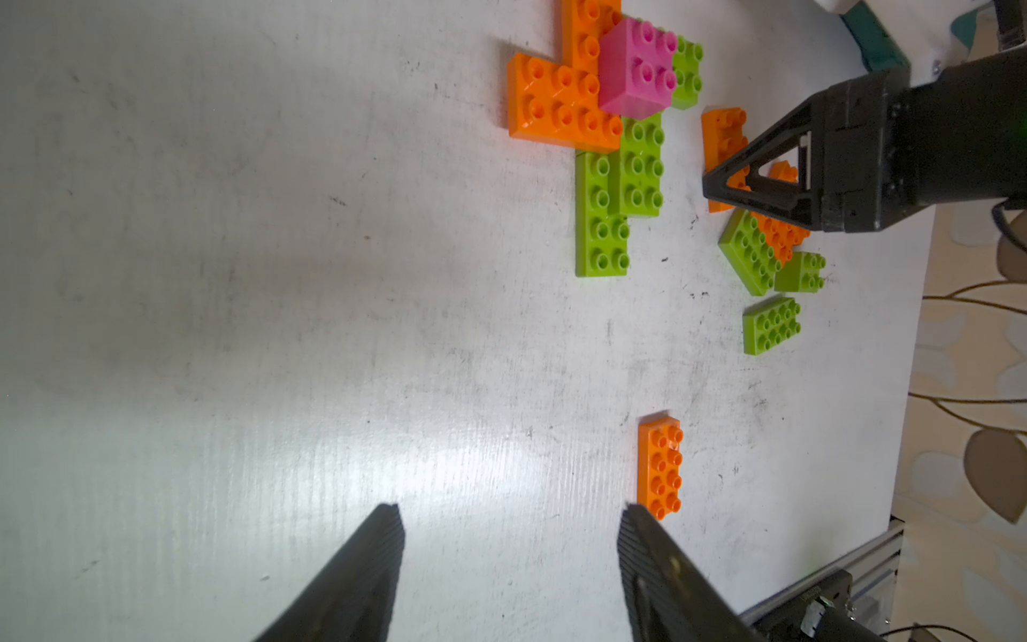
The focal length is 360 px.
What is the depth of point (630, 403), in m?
0.241
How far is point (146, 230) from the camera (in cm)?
12.3
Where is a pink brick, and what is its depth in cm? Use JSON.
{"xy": [637, 67], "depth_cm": 16.4}
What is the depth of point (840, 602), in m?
0.421
